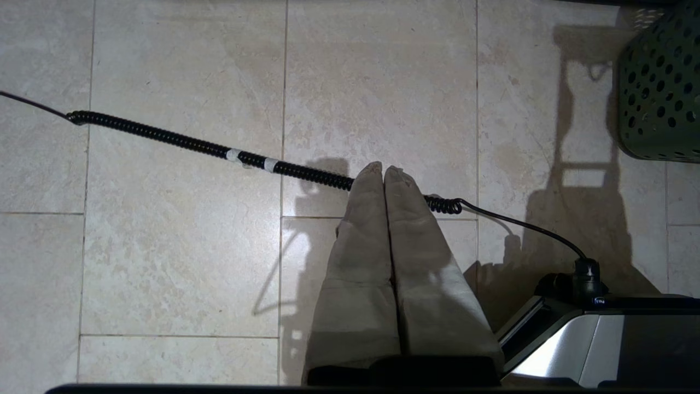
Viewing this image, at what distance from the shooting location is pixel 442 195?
24.01 inches

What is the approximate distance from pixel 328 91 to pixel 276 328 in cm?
40.9

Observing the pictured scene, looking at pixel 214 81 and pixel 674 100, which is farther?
pixel 214 81

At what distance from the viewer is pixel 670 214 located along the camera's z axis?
1.993ft

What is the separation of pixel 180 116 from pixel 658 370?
28.22 inches

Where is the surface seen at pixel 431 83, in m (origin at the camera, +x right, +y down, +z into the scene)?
(0.137, -0.198, 0.616)

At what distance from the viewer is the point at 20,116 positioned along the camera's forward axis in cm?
60.5

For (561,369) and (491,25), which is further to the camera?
(491,25)

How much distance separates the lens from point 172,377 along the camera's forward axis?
1.994ft

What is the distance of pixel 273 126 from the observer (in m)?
0.611

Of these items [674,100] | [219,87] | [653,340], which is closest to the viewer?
[653,340]

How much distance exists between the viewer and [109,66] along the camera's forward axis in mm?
607

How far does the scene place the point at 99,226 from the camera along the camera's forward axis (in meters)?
0.606

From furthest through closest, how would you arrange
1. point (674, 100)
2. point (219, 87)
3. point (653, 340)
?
point (219, 87) → point (674, 100) → point (653, 340)

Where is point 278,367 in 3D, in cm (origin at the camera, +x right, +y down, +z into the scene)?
(-12.0, 28.1, 60.2)

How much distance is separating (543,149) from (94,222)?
0.772 m

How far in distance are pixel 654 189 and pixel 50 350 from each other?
3.475 ft

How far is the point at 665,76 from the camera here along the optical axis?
501 millimetres

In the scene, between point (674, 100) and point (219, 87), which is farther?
point (219, 87)

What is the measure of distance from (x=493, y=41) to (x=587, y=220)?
345mm

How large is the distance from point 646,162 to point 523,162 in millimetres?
211

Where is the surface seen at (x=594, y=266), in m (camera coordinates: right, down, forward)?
(0.270, 0.074, 0.396)

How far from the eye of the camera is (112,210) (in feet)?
1.985
